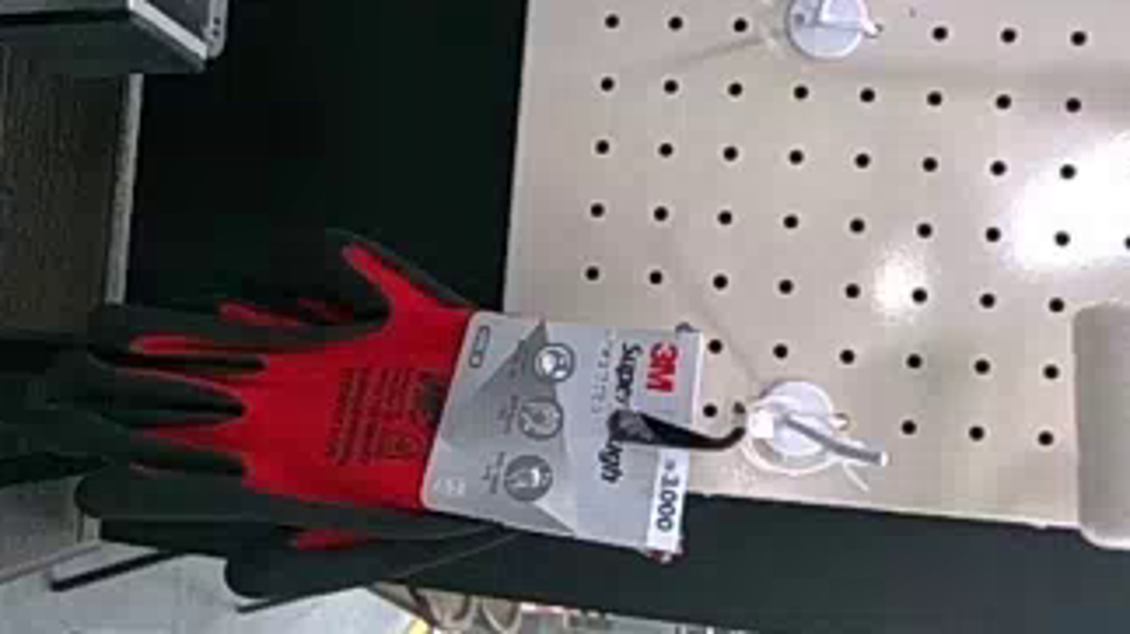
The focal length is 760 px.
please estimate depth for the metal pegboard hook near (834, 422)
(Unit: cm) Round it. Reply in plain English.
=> Around 34 centimetres.
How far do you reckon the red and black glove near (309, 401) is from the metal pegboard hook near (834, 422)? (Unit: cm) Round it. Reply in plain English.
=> approx 22 centimetres
